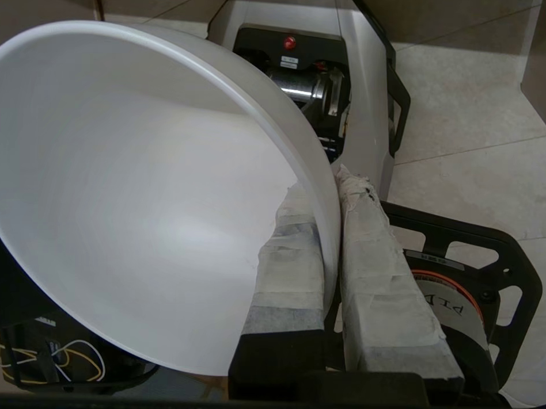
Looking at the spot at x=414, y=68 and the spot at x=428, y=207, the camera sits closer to the spot at x=414, y=68.
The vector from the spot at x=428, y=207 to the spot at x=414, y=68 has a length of 17.5 inches.
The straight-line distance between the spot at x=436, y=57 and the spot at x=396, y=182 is 15.6 inches.
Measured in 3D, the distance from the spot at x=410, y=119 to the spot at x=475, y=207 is 14.2 inches.
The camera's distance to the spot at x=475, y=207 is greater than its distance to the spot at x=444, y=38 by 7.9 inches.
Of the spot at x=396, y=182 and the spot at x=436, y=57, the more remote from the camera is the spot at x=396, y=182.
